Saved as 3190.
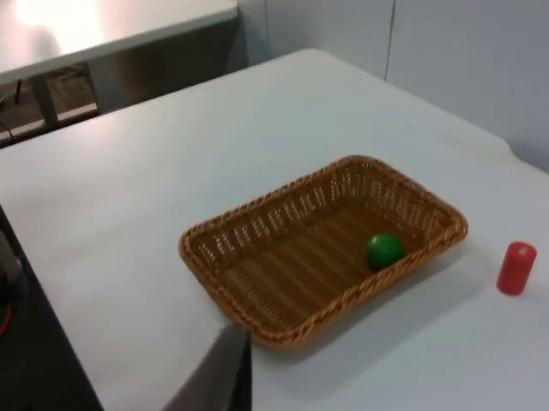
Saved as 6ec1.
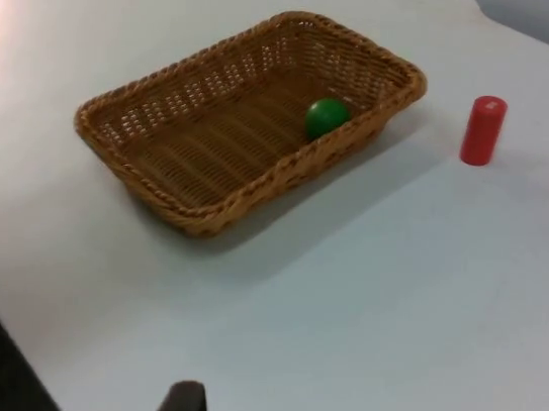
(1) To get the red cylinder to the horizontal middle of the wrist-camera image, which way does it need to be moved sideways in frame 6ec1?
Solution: left
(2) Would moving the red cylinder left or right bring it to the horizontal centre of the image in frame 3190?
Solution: left
